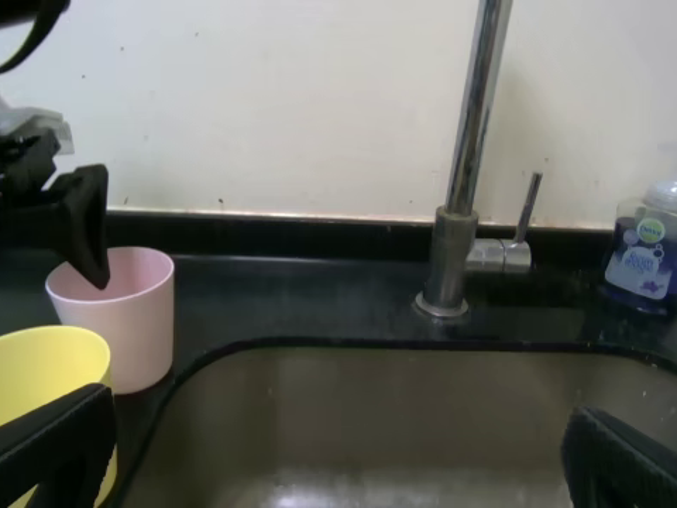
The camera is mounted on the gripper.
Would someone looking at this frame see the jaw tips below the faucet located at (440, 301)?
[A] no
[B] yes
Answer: [B] yes
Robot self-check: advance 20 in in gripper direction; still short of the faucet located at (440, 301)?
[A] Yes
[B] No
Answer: [B] No
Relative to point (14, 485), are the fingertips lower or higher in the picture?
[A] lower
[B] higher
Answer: [B] higher
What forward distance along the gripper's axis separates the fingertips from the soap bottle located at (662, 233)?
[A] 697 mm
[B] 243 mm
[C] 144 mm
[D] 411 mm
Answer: [B] 243 mm
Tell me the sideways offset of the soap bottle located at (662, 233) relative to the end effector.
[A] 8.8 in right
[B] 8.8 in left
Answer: [A] 8.8 in right
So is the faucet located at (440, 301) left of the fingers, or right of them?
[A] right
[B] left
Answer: [A] right
